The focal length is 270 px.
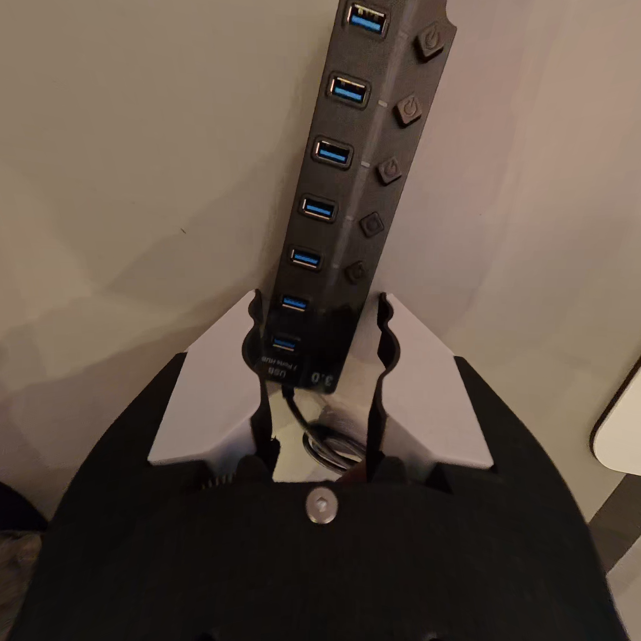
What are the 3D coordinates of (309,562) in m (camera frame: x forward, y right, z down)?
(0.043, -0.002, 0.038)

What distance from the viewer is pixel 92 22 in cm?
11.6

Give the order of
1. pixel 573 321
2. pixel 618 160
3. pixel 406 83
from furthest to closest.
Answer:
pixel 573 321 > pixel 618 160 > pixel 406 83

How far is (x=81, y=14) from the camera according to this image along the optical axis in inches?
4.53

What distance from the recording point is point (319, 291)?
0.130m

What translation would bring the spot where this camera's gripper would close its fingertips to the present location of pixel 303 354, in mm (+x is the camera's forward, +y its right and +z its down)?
(-12, -9, 33)

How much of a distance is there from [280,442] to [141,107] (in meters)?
0.201

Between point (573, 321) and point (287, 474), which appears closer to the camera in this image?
point (573, 321)

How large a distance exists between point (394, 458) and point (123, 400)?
0.609 feet

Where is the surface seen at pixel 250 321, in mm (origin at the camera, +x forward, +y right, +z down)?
(106, -28, 0)

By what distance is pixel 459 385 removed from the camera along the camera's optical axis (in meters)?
0.079

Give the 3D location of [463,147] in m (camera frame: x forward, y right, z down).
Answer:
(0.131, 0.070, -0.084)

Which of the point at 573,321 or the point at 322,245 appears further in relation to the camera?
the point at 573,321

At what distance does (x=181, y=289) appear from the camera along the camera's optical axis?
0.153 metres

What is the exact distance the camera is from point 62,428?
181mm

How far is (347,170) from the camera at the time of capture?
0.365ft

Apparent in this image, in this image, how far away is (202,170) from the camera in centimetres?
13.4

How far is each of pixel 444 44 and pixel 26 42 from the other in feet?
0.578

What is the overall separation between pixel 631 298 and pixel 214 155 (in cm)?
24.1

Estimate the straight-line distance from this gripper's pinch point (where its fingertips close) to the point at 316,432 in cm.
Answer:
8.8

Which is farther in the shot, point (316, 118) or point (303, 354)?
point (303, 354)

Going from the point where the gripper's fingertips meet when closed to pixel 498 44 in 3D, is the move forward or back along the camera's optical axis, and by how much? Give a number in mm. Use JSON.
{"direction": "back", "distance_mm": 34}

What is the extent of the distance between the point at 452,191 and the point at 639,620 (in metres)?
0.423

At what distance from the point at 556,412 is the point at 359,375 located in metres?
0.134

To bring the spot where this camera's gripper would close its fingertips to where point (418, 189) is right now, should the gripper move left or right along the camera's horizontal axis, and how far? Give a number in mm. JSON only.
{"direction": "right", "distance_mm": 50}

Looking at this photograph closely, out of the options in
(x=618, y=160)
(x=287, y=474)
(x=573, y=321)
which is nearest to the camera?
(x=618, y=160)

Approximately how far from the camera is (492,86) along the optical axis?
0.404ft
